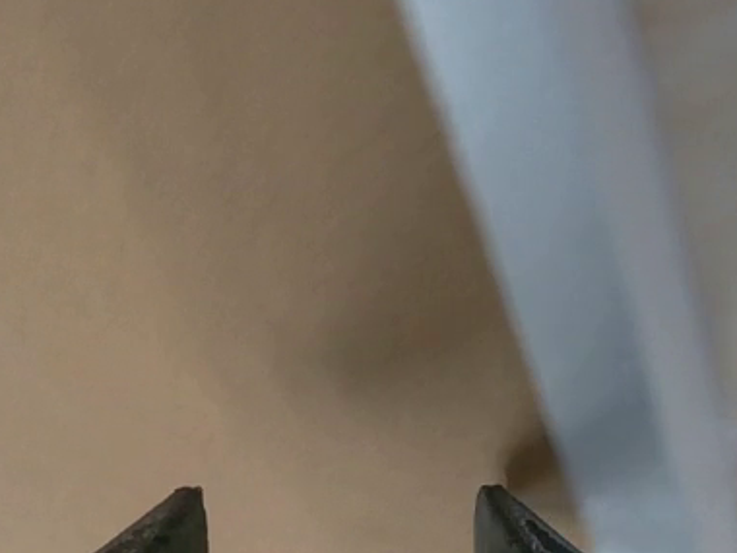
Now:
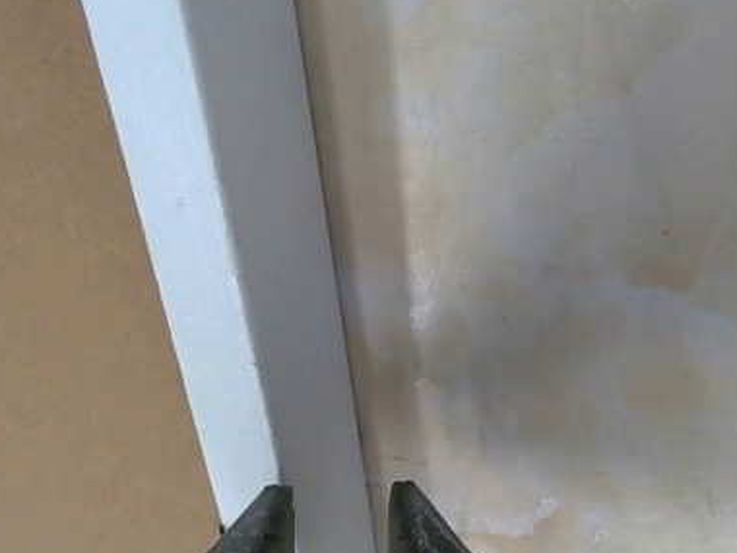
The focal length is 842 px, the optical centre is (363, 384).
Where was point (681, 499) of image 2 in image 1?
out of view
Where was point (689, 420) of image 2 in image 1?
out of view
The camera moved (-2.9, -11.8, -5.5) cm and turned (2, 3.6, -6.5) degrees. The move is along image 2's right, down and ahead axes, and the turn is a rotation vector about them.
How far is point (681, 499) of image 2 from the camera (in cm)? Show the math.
Same point in image 1: out of view, so can't triangulate
Estimated depth: about 13.9 cm
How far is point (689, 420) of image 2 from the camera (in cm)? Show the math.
Same point in image 1: out of view, so can't triangulate
Estimated depth: about 13.1 cm
